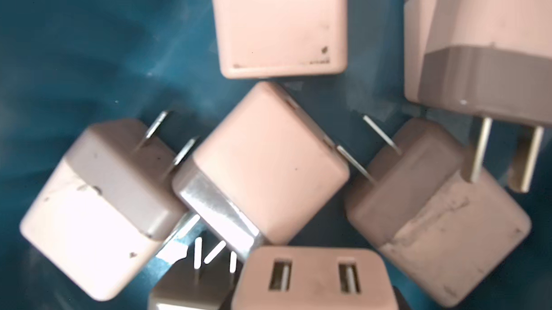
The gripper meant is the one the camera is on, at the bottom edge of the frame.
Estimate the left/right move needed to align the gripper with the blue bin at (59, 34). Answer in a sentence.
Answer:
In the left-right direction, the blue bin at (59, 34) is displaced from the claw by 7.7 cm left.
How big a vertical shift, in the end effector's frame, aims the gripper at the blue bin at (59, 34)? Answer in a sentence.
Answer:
In the wrist camera image, the vertical offset of the blue bin at (59, 34) from the gripper's pointing line is 7.3 cm up.
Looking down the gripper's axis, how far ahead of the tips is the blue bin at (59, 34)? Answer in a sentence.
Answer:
Projected onto the approach axis, the distance from the fingertips to the blue bin at (59, 34) comes to 2.8 cm.
